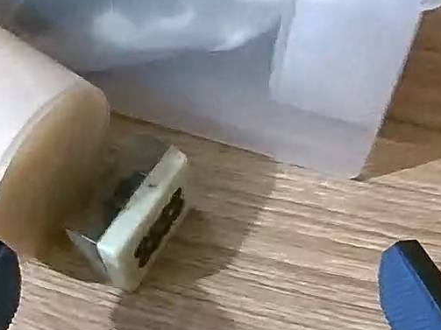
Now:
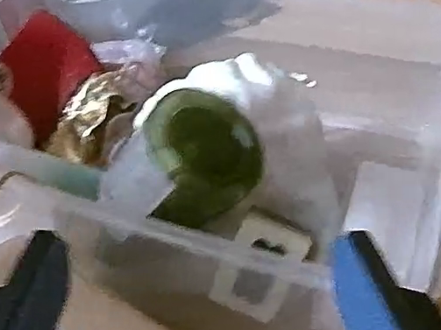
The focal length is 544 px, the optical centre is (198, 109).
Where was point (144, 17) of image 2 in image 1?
out of view
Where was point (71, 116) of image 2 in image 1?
out of view
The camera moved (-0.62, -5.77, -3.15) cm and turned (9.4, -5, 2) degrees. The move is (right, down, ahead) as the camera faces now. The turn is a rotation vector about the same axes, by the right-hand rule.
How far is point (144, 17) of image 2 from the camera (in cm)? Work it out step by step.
Match in image 1: out of view, so can't triangulate
Estimated depth ~ 31.6 cm
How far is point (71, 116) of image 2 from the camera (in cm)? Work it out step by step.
Match in image 1: out of view, so can't triangulate
Estimated depth ~ 24.6 cm
